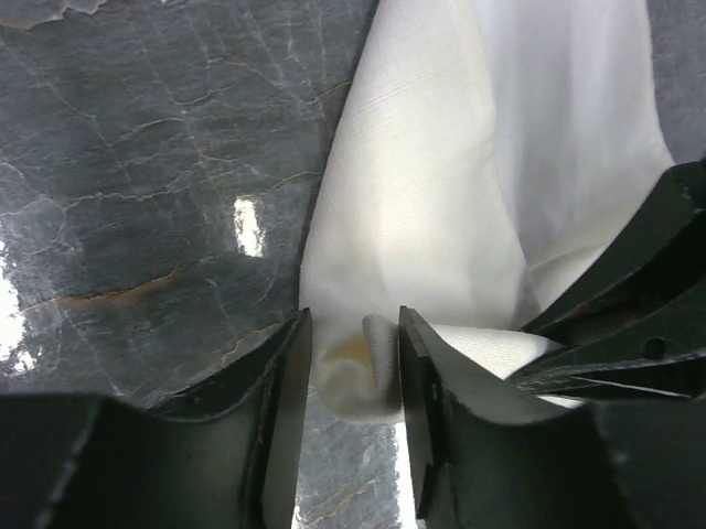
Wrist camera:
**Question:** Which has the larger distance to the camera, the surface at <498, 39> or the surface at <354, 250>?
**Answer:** surface at <498, 39>

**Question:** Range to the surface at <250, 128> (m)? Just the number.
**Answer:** 0.142

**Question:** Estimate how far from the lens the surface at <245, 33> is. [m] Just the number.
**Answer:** 0.136

